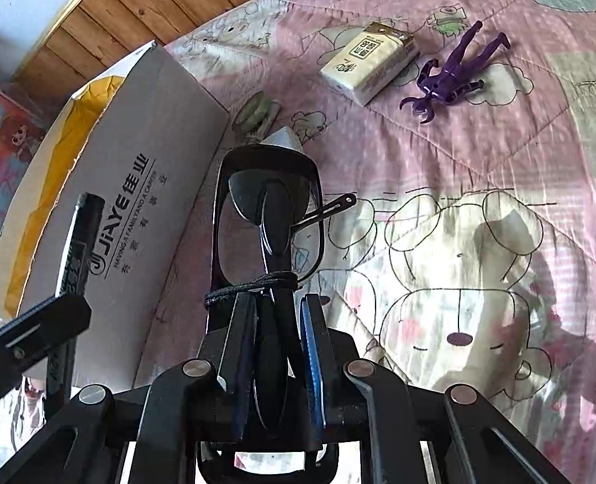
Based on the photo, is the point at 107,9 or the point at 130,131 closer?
the point at 130,131

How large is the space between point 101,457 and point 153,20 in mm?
647

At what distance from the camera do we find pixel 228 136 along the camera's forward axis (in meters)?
0.320

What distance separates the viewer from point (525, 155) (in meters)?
0.165

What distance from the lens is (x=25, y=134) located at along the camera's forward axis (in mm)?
648

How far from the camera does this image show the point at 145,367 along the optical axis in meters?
0.256

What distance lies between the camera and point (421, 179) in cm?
19.9

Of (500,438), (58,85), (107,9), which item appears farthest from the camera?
(58,85)

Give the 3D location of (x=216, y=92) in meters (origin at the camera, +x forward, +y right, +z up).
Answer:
(0.369, -0.096, 0.178)

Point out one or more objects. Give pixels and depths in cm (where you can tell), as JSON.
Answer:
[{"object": "pink quilt", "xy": [525, 173], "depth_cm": 16.2}, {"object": "black marker", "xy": [78, 244]}, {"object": "cardboard box", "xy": [161, 150], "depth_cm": 26.3}]

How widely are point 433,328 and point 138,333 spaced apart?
231 mm

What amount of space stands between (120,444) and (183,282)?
218 mm

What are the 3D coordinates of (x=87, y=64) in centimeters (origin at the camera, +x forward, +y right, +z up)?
(57.2, -46.9, 39.2)

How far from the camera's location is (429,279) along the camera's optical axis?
0.570 ft

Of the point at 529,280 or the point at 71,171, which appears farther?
the point at 71,171

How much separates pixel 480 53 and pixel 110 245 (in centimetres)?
32.1

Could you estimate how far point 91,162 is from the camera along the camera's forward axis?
210 millimetres

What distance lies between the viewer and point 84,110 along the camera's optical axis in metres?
0.365
